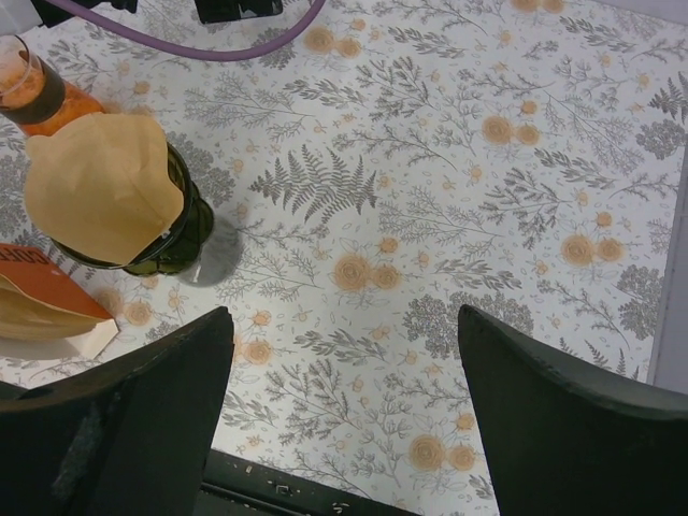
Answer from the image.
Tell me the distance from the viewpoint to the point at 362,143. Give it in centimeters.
53.4 cm.
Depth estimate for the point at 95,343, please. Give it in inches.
The depth is 18.9 in.
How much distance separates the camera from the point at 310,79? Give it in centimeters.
It's about 54.7 cm away.
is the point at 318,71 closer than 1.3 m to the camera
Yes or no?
Yes.
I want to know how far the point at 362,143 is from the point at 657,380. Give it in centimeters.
roughly 45.4 cm
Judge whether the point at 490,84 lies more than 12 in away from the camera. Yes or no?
Yes.
